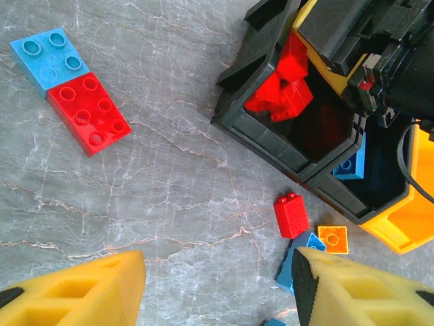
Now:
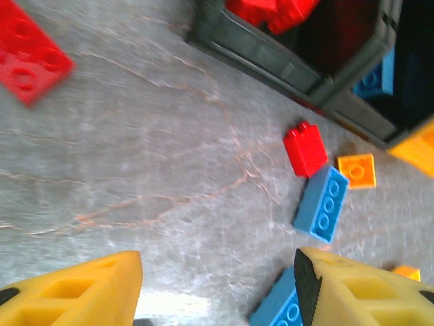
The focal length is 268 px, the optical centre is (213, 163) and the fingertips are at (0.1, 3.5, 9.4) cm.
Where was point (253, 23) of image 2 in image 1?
[260, 111]
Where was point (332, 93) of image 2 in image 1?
[316, 173]
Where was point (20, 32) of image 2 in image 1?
[103, 107]
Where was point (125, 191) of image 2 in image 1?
[146, 231]
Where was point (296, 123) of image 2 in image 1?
[285, 193]
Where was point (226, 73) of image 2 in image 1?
[235, 147]
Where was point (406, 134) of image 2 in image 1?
[374, 213]
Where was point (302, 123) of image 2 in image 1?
[290, 193]
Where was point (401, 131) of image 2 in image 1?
[369, 210]
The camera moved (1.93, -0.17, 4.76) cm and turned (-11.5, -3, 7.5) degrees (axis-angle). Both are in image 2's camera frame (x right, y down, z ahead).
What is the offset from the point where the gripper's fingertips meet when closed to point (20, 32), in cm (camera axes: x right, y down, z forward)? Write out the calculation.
Same point in image 1: (103, 107)
Lens distortion: small
Without the rotation = (103, 107) rotated by (11.5, 3, -7.5) degrees = (103, 65)
Disparity in x = 103 - 20 = 83 px
Pixels from centre = 103 - 213 = -110 px
Depth = (focal length * move right - pixels from centre * move ahead) / disparity = (268 * 1.93 - (-110) * 4.76) / 83 = (517.24 - (-523.6)) / 83 = 1040.84 / 83 = 12.5 cm
Right of the camera = (x - centre x) * depth / focal length = (20 - 213) * 12.5 / 268 = -9.0 cm
Down from the camera = (y - centre y) * depth / focal length = (32 - 163) * 12.5 / 268 = -6.1 cm
Offset = (right, down, depth) - fingertips = (-9.0, -6.1, 12.5) - (0.1, 3.5, 9.4) = (-9.1, -9.6, 3.1) cm
Between the fingers? no
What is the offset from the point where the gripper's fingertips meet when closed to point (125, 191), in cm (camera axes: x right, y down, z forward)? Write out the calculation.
Same point in image 1: (146, 231)
Lens distortion: small
Without the rotation = (146, 231) rotated by (11.5, 3, -7.5) degrees = (168, 182)
Disparity in x = 168 - 125 = 43 px
Pixels from centre = 168 - 213 = -45 px
Depth = (focal length * move right - pixels from centre * move ahead) / disparity = (268 * 1.93 - (-45) * 4.76) / 43 = (517.24 - (-214.2)) / 43 = 731.44 / 43 = 17.0 cm
Right of the camera = (x - centre x) * depth / focal length = (125 - 213) * 17.0 / 268 = -5.6 cm
Down from the camera = (y - centre y) * depth / focal length = (191 - 163) * 17.0 / 268 = 1.8 cm
Offset = (right, down, depth) - fingertips = (-5.6, 1.8, 17.0) - (0.1, 3.5, 9.4) = (-5.7, -1.7, 7.6) cm
Between the fingers? no
